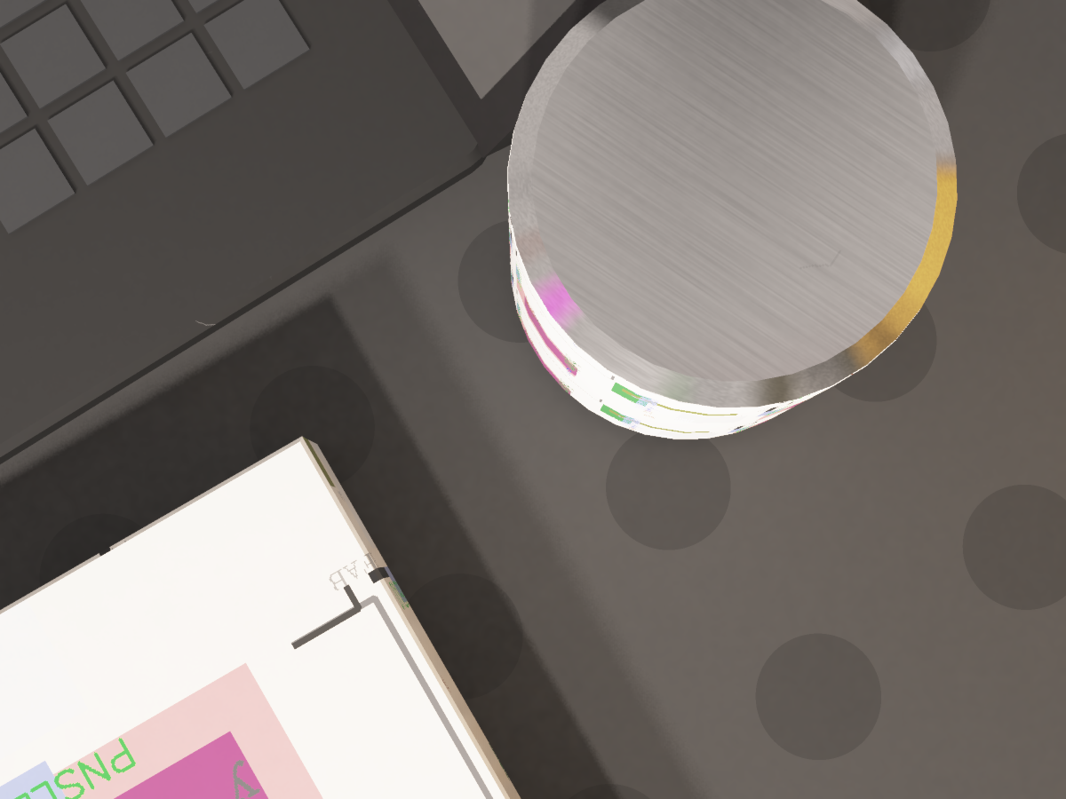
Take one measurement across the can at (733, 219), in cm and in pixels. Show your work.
Physical size ≈ 7.3 cm
Edges: (509, 219), (953, 219)
Apparent size = 953 − 509 = 444 px
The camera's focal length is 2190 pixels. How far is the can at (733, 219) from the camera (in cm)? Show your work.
Depth = focal length × physical size / apparent size = 2190 × 7.3 / 444 = 36.0 cm
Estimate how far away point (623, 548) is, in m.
0.46
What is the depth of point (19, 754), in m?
0.42
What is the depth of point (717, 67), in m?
0.36
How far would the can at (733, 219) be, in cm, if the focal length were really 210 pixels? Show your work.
Depth = focal length × physical size / apparent size = 210 × 7.3 / 444 = 3.5 cm
